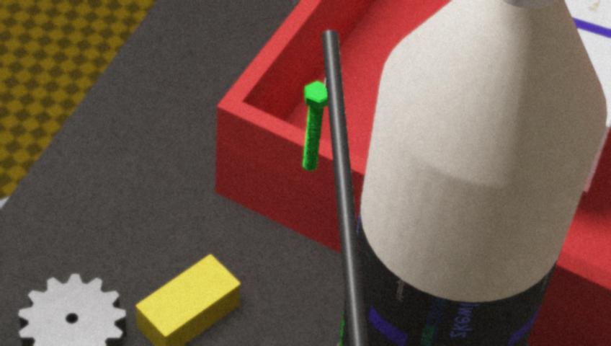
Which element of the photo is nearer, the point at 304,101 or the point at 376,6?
the point at 304,101

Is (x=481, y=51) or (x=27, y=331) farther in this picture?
(x=27, y=331)

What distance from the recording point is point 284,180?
2.449 feet

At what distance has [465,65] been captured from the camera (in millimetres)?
495

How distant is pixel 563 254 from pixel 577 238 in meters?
0.100

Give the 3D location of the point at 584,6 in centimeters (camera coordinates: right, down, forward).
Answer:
(15.2, -9.0, 75.4)

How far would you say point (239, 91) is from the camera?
2.419 ft

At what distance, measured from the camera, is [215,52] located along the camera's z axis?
0.855 m

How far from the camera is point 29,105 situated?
1989 millimetres

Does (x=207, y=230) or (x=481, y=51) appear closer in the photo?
(x=481, y=51)

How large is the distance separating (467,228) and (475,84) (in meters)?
0.063

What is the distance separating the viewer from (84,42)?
2071 mm

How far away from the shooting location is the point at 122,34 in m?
2.087

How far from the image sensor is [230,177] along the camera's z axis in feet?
2.528

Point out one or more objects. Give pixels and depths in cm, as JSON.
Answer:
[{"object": "bolt", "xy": [314, 122], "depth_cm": 44.8}, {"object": "block", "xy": [188, 304], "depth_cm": 71.6}]

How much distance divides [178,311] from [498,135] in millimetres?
266

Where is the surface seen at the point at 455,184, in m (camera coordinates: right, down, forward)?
(0.055, 0.004, 0.512)

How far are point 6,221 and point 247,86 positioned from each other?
0.155 meters
